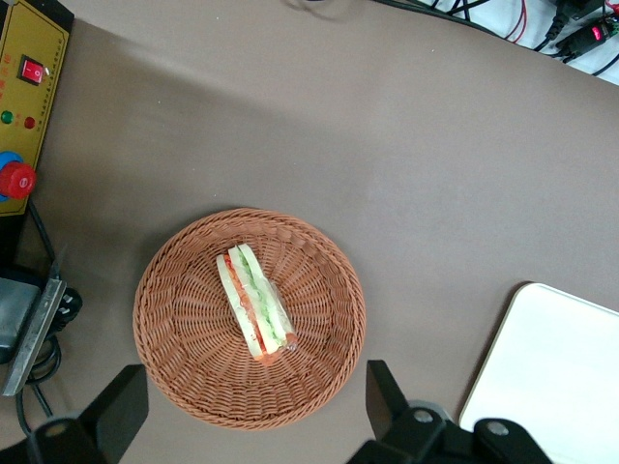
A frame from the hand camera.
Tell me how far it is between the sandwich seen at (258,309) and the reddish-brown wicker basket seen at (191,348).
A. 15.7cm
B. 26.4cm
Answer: A
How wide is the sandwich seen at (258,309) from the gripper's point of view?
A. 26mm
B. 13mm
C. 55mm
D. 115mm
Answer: C
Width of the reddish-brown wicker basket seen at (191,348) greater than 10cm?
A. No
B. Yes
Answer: B
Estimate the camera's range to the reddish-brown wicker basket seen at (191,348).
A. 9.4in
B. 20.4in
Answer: B
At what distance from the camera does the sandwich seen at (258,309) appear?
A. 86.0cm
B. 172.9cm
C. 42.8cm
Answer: C
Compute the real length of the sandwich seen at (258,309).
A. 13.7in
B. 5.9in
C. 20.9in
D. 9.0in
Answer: B
